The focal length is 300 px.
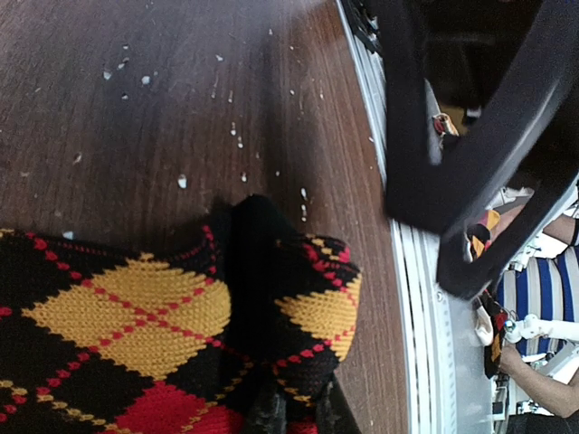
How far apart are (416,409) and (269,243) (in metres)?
0.191

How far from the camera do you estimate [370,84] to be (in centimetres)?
29.0

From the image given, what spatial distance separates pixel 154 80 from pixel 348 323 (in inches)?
4.15

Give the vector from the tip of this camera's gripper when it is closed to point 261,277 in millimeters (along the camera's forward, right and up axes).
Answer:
(0, -12, 37)

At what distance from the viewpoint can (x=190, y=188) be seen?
9.7 centimetres

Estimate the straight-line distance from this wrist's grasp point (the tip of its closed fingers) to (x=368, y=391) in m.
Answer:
0.077

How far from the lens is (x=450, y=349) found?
27.5 cm

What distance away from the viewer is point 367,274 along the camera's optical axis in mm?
176

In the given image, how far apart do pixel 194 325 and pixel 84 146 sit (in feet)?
0.195

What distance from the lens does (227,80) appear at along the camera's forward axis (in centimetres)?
12.4

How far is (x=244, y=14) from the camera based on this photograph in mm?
148

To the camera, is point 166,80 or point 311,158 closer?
point 166,80

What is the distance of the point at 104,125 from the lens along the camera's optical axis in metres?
0.076

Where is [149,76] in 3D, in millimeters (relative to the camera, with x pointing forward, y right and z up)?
(92, -53, 54)

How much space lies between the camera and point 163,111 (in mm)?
94

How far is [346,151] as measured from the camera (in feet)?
0.651

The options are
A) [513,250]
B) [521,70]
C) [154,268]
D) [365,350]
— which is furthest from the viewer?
[365,350]

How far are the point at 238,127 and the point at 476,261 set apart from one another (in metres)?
0.109

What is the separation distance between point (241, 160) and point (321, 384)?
0.087 m

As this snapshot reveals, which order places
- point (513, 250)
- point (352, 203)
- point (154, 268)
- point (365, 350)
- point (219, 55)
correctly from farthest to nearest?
point (352, 203)
point (365, 350)
point (219, 55)
point (513, 250)
point (154, 268)

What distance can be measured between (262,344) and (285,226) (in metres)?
0.040

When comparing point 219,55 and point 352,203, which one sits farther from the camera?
point 352,203

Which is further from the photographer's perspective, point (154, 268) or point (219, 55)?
point (219, 55)

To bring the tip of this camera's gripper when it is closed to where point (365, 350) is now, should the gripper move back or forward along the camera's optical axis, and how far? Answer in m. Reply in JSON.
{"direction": "forward", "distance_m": 0.062}

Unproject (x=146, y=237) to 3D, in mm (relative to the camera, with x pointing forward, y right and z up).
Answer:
(81, -44, -3)

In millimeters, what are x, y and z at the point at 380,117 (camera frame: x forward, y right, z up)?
(281, 82, 108)

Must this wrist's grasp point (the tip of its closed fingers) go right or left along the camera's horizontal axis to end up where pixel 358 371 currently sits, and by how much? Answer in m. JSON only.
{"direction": "right", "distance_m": 0.031}
